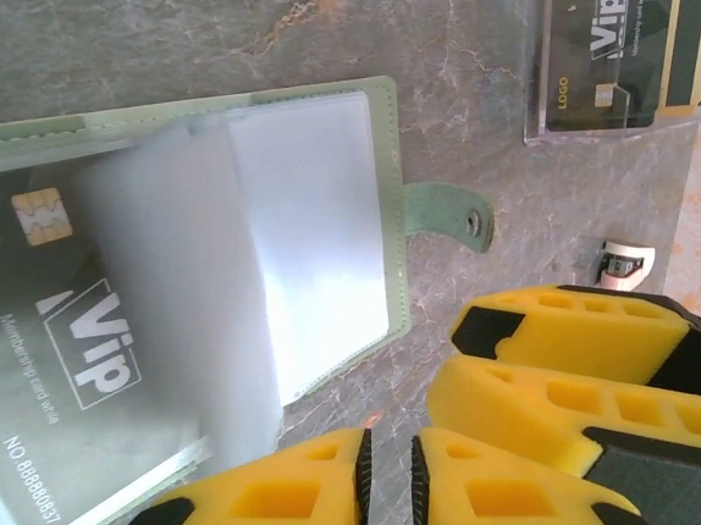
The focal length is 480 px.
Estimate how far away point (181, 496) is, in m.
0.064
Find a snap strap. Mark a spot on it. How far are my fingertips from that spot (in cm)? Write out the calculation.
Where the fingertips would meet: pixel (391, 448), depth: about 9.4 cm
Snap strap: pixel (451, 208), depth: about 18.5 cm
Forward = object depth - fingertip depth = 18.5 - 9.4 = 9.1 cm
Right of the fingertips: about 2.4 cm
Down from the fingertips: about -5.9 cm
Total distance = sqrt(forward^2 + right^2 + down^2) = sqrt(9.1^2 + 2.4^2 + (-5.9)^2) = 11.1 cm
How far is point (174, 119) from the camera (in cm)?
12.2
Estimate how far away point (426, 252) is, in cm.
21.7
